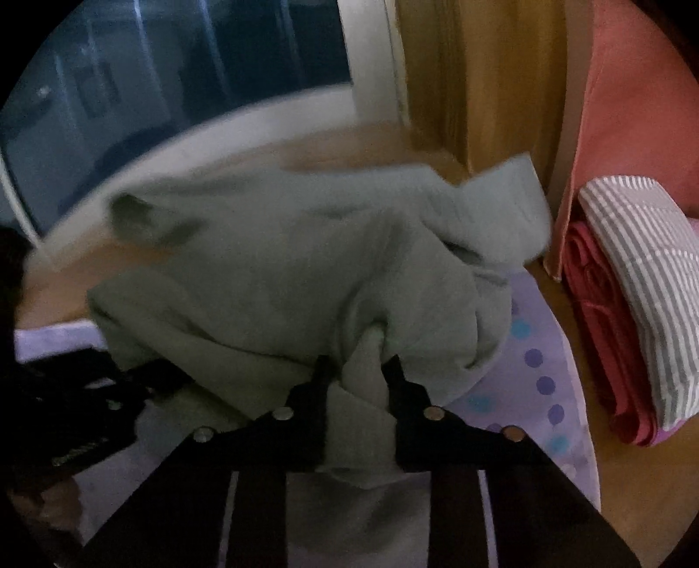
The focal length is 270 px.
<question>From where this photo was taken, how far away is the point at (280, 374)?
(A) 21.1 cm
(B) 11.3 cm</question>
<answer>B</answer>
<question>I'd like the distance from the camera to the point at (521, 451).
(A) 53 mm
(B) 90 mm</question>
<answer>A</answer>
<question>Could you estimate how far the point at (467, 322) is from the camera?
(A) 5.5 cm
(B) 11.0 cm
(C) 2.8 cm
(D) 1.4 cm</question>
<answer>B</answer>
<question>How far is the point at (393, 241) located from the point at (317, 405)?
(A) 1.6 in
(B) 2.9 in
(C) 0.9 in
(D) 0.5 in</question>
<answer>B</answer>
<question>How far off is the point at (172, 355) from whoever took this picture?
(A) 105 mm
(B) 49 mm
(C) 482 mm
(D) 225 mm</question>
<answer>A</answer>
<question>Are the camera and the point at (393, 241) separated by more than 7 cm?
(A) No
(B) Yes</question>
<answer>B</answer>
